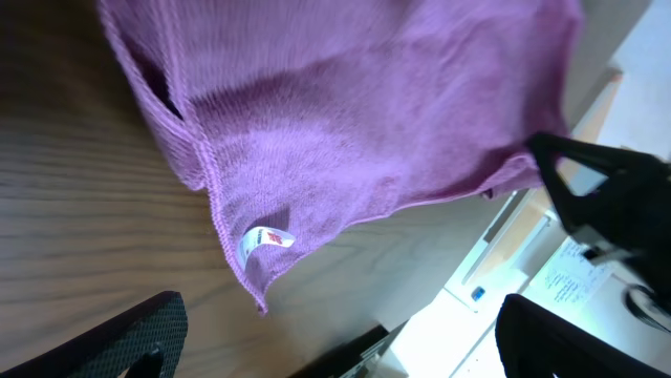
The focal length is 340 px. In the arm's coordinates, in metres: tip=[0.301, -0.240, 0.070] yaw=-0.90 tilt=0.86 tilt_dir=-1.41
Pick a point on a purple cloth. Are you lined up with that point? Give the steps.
Purple cloth: pixel (343, 110)
Going straight down, the gripper lands at: (212, 189)
Gap right in the picture ≈ 0.070 m
Gap up in the picture ≈ 0.000 m
Picture right, in the arm's axes = (cos(yaw), sin(yaw)) = (cos(-0.90), sin(-0.90)) = (0.622, -0.783)
Picture up, in the arm's axes = (-sin(yaw), cos(yaw)) = (0.783, 0.622)
Move = gap right * picture right + gap up * picture up = 0.070 * (0.622, -0.783) + 0.000 * (0.783, 0.622) = (0.044, -0.055) m
New position = tip + move = (0.301, -0.240) + (0.044, -0.055) = (0.345, -0.295) m
Length of the move = sqrt(0.044^2 + (-0.055)^2) = 0.070 m
Lined up (within 0.02 m)? 0.070 >= 0.02, so no
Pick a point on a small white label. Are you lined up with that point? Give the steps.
Small white label: pixel (262, 235)
Going straight down, the gripper lands at: (212, 189)
Gap right in the picture ≈ 0.019 m
Gap up in the picture ≈ -0.060 m
Picture right, in the arm's axes = (cos(yaw), sin(yaw)) = (cos(-0.90), sin(-0.90)) = (0.622, -0.783)
Picture up, in the arm's axes = (-sin(yaw), cos(yaw)) = (0.783, 0.622)
Move = gap right * picture right + gap up * picture up = 0.019 * (0.622, -0.783) + (-0.060) * (0.783, 0.622) = (-0.035, -0.052) m
New position = tip + move = (0.301, -0.240) + (-0.035, -0.052) = (0.266, -0.292) m
Length of the move = sqrt((-0.035)^2 + (-0.052)^2) = 0.063 m
Lined up (within 0.02 m)? 0.063 >= 0.02, so no
